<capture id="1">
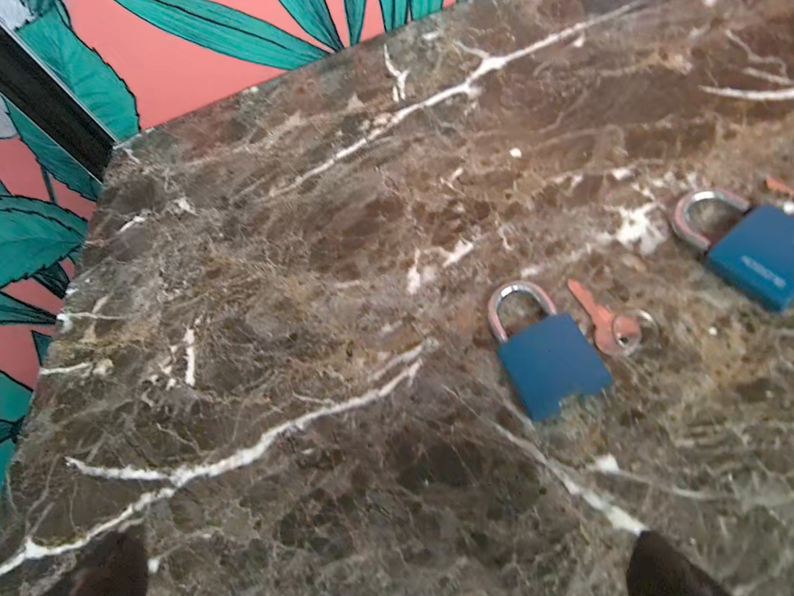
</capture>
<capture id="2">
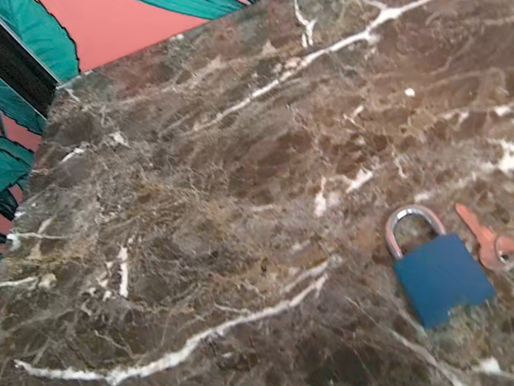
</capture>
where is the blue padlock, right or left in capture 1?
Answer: Right.
